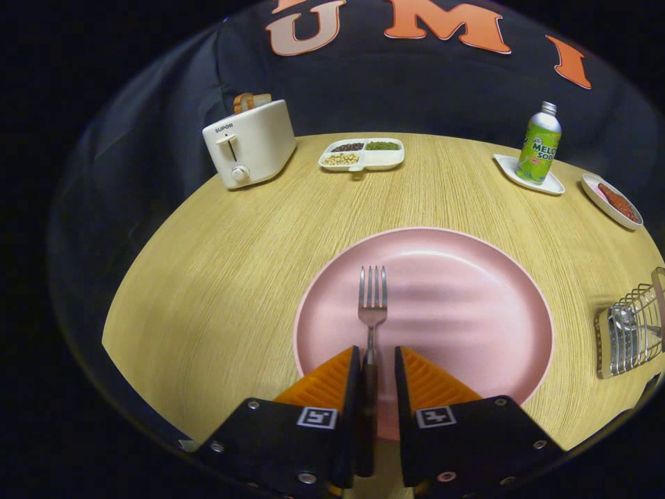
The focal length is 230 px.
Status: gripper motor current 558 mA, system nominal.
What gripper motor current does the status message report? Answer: The status message reports a gripper motor current of 558 mA.
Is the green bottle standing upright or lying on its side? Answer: The green bottle is standing upright.
So how far is the desk @ [220, 276] from pixel [429, 220]? Give it in centimetres. Answer: 24.8 centimetres
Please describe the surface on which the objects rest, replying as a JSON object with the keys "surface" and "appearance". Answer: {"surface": "table", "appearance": "light wood grain"}
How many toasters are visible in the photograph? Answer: There is one toaster visible in the photograph.
